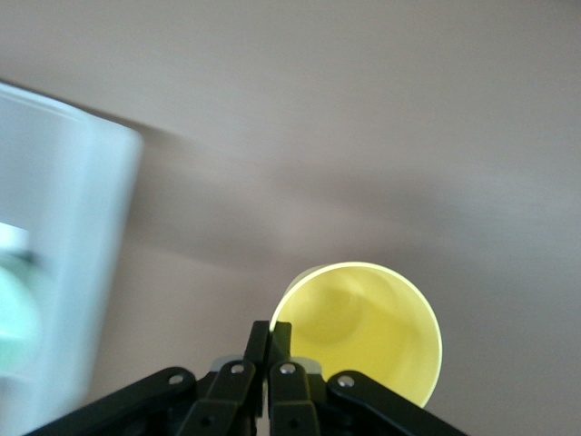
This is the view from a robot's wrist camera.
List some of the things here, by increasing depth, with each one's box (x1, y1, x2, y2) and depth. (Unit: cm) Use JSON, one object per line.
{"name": "clear plastic bin", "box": [0, 84, 141, 436], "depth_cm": 34.2}
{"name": "light green cup", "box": [0, 255, 41, 375], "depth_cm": 36.5}

